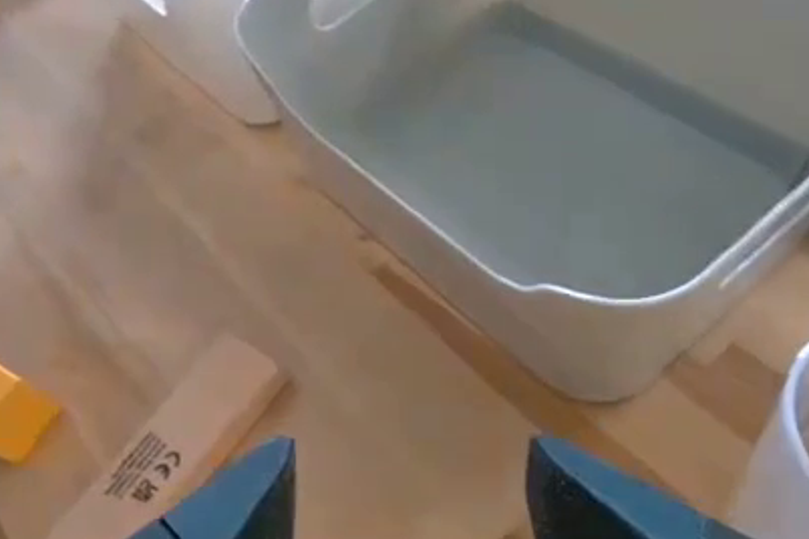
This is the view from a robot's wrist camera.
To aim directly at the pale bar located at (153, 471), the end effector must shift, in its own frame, down.
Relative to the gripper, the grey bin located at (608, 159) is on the right.
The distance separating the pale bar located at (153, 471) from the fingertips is 6.3in.
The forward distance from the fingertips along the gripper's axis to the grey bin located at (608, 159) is 7.5in.
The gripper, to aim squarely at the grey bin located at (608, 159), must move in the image up.
